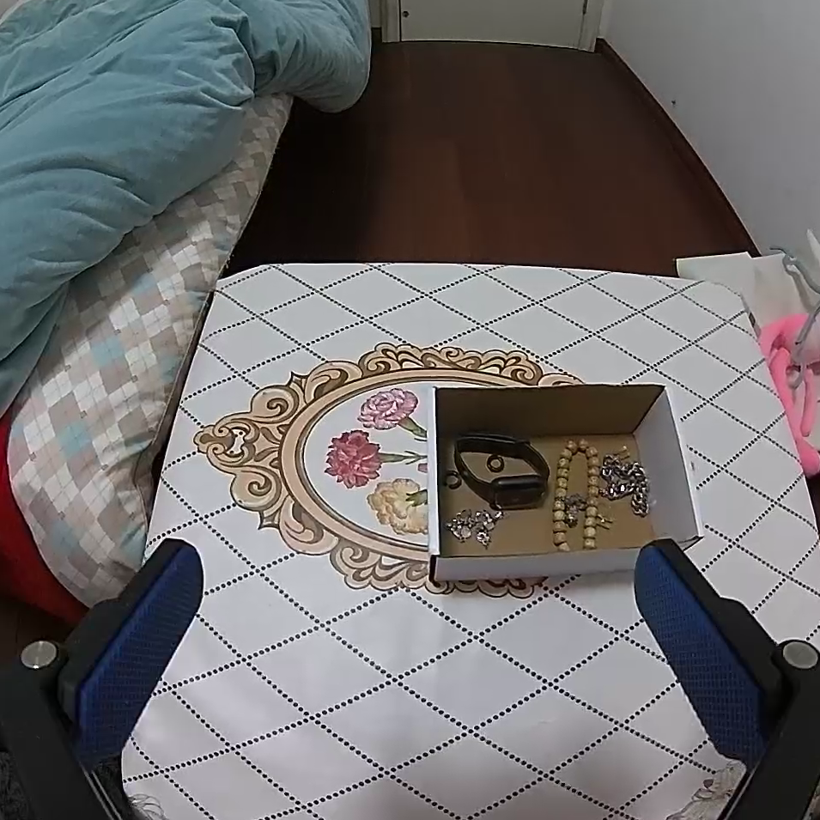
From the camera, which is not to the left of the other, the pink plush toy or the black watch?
The pink plush toy
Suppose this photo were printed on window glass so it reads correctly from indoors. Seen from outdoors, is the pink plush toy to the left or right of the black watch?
Left
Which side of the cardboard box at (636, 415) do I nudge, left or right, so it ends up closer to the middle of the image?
Right
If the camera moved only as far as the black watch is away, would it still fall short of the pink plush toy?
Yes
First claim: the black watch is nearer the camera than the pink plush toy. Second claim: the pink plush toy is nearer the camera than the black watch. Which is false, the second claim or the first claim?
The second claim
